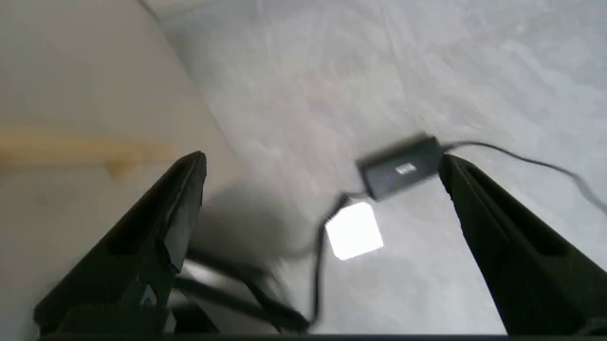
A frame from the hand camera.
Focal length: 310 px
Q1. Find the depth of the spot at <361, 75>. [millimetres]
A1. I'd estimate 752 millimetres.

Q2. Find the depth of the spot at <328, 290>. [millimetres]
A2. I'd estimate 808 millimetres.

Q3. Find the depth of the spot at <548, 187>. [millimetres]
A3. I'd estimate 796 millimetres.

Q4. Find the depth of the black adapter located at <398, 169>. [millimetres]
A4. I'd estimate 735 millimetres.

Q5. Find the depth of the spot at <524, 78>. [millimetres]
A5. I'd estimate 762 millimetres.

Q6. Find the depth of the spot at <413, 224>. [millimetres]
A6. I'd estimate 791 millimetres.

